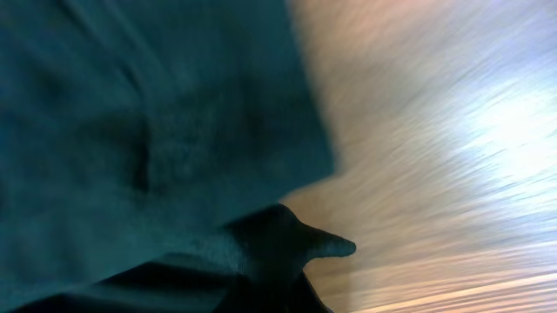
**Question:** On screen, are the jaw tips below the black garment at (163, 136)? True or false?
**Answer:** True

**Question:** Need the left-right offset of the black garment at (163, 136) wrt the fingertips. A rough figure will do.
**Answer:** 5 cm to the left

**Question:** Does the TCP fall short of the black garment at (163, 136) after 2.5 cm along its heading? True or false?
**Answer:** True

